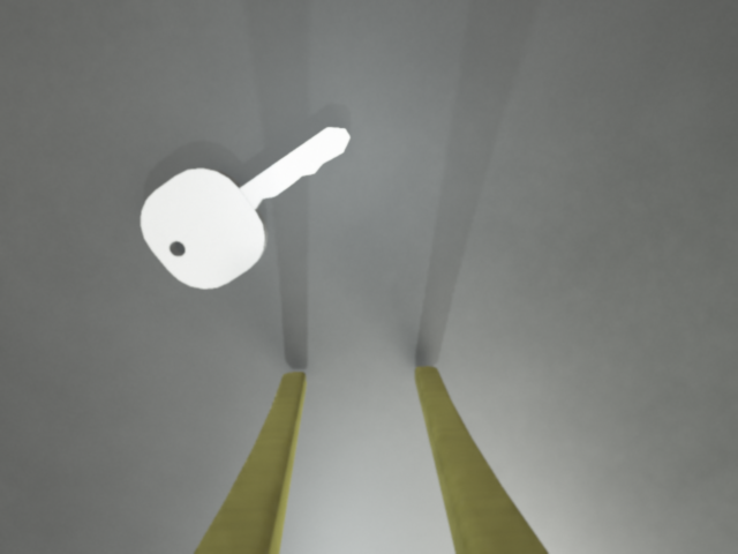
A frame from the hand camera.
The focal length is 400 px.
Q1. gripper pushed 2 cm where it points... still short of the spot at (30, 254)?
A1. no

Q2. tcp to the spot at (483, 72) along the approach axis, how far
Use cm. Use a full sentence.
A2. Depth-wise, along the approach, the spot at (483, 72) lies in front of the fingers by 0.6 cm.

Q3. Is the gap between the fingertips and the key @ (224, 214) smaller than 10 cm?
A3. yes

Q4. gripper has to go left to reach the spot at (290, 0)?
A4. yes

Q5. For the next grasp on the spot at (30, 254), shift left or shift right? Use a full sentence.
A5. The side of the gripper that the spot at (30, 254) is on is the left.

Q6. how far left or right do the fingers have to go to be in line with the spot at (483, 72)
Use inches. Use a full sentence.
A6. In the left-right direction, the spot at (483, 72) is displaced from the claw by 1.1 in to the right.

